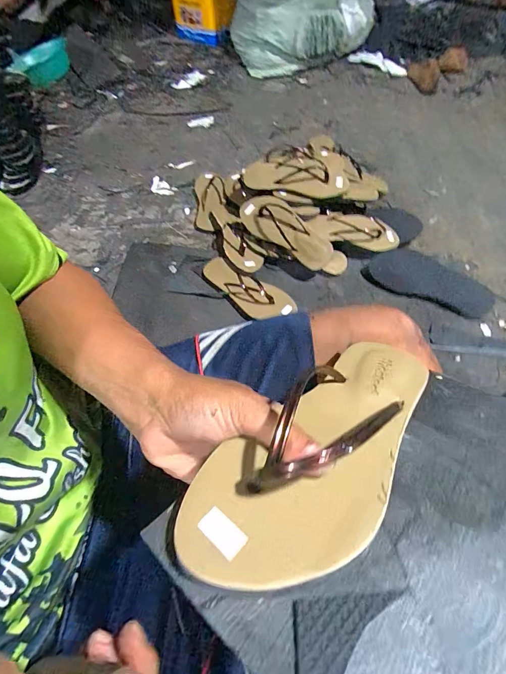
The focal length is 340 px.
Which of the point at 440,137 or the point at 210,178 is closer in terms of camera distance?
the point at 210,178

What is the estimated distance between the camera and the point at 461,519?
0.651 feet

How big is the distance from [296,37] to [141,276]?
1.073 m

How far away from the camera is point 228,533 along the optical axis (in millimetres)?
179

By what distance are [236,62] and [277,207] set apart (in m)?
1.023

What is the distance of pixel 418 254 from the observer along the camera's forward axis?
767 millimetres

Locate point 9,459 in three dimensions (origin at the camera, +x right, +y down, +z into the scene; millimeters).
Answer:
(-197, 97, 279)

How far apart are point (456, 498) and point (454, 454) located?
0.034 meters

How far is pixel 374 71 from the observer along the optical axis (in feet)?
4.082

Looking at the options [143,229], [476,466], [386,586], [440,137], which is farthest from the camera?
[440,137]

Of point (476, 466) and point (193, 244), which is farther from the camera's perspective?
point (193, 244)

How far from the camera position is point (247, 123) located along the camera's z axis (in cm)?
111.7

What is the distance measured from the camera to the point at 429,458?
233mm

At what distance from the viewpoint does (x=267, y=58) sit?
1221mm

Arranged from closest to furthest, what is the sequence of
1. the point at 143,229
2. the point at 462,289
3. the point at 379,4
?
the point at 462,289, the point at 143,229, the point at 379,4

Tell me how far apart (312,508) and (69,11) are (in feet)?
7.356

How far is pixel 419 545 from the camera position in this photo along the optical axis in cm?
18.8

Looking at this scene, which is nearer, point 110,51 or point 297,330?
point 297,330

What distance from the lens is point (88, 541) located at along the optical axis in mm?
356

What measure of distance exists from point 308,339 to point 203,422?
0.185 m

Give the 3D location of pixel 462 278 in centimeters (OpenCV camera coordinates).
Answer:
(46.9, -13.6, 75.7)

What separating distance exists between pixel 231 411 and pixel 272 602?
0.313ft

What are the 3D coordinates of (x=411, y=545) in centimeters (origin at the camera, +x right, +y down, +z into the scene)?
(8.4, 11.0, 18.8)
